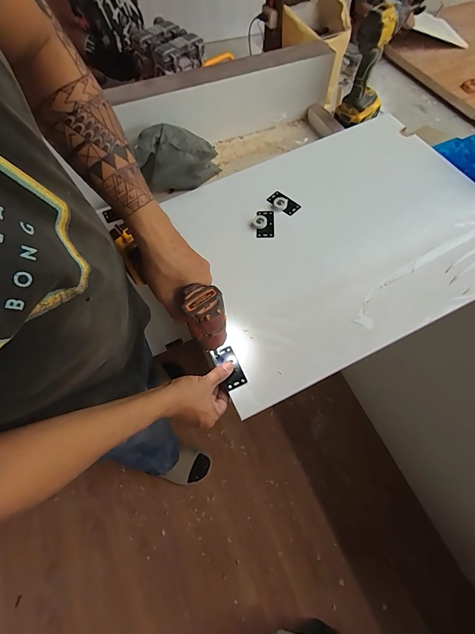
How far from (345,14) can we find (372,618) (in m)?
2.726

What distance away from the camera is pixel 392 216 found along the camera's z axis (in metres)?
0.681

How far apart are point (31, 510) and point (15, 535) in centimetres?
7.9

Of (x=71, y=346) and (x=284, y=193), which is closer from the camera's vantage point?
(x=71, y=346)

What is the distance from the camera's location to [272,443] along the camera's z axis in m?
1.197

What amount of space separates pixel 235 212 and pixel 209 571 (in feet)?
3.614

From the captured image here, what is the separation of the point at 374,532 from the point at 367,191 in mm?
1049

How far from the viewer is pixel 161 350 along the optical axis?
53.97 inches

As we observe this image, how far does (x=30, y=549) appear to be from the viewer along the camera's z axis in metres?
1.045

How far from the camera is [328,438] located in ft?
3.928

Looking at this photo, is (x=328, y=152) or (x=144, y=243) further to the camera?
(x=328, y=152)

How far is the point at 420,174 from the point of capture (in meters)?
0.716

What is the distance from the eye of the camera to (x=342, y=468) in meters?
1.134

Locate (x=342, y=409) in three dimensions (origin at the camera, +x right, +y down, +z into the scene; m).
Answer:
(0.417, 0.367, 1.243)

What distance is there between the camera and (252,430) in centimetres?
121.7

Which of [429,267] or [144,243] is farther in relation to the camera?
[429,267]

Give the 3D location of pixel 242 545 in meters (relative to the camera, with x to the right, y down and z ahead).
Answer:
(0.018, 0.759, 1.042)

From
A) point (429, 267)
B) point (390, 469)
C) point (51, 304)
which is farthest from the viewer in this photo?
point (390, 469)

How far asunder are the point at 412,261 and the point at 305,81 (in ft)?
1.921

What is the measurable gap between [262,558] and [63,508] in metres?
0.707

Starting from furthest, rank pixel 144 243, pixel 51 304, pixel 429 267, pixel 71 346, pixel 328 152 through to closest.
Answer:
1. pixel 328 152
2. pixel 429 267
3. pixel 144 243
4. pixel 71 346
5. pixel 51 304

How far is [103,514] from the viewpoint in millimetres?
1089

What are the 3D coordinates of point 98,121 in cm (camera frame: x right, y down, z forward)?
(-15.5, -21.6, 34.8)
